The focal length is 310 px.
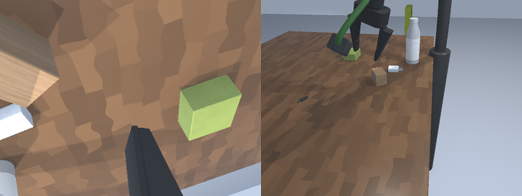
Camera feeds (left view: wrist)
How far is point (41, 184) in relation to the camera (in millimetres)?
422

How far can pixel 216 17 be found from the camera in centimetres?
27.6

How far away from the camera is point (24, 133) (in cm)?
30.9

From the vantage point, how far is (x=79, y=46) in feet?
0.790

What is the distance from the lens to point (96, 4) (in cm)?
21.4

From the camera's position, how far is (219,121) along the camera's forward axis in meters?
0.377

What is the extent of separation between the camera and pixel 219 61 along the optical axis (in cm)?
33.4
